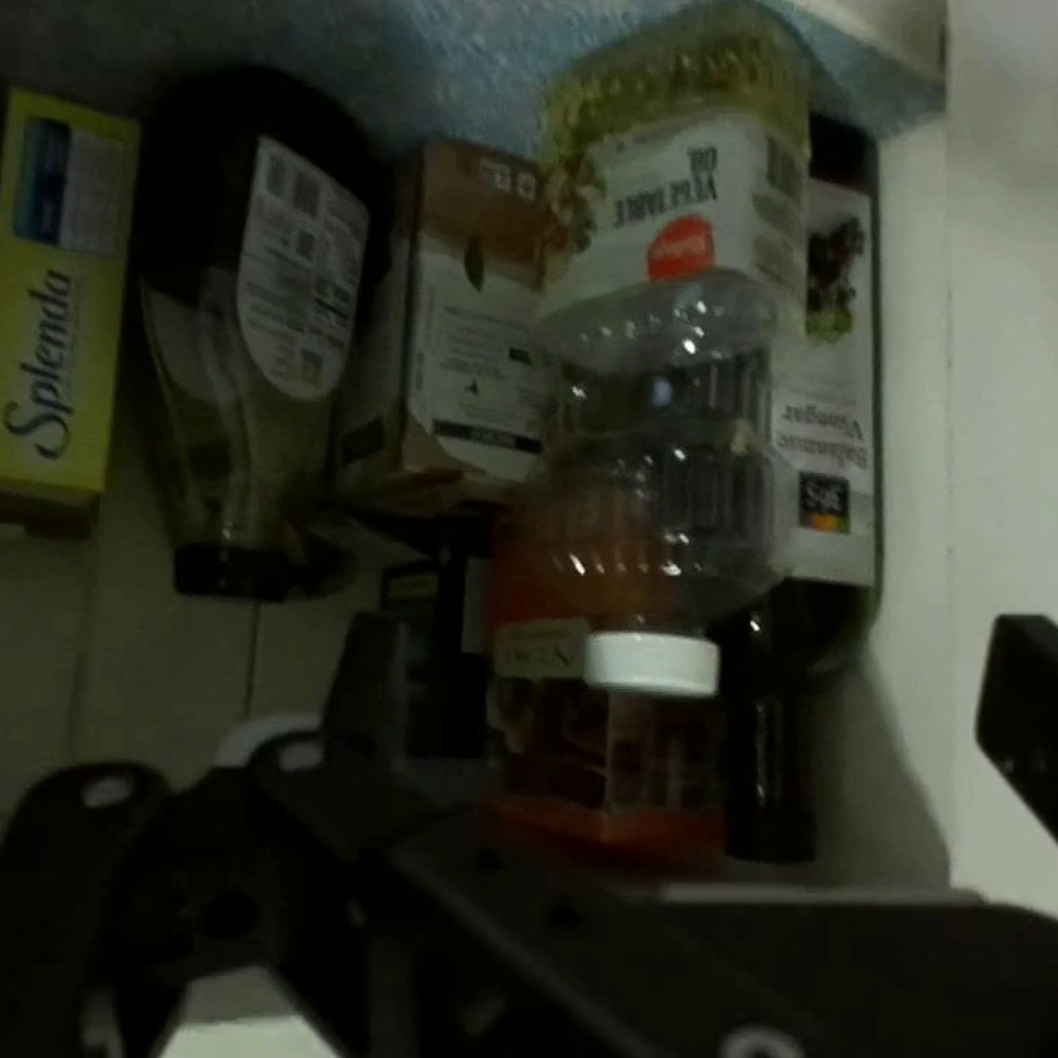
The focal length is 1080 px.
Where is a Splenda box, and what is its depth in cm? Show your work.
Position in the image: (50, 296)
Edge pixels: (27, 530), (73, 104)
Apparent size = sqrt((73 - 27)**2 + (530 - 104)**2) = 428 px
Actual size ~ 16.3 cm
Distance = focal length * actual size / apparent size = 1080 * 16.3 / 428 = 41.1 cm
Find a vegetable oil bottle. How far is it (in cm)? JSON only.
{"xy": [698, 193], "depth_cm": 31.6}
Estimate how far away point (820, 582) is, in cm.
36.5
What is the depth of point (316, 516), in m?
0.434
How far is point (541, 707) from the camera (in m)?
0.422
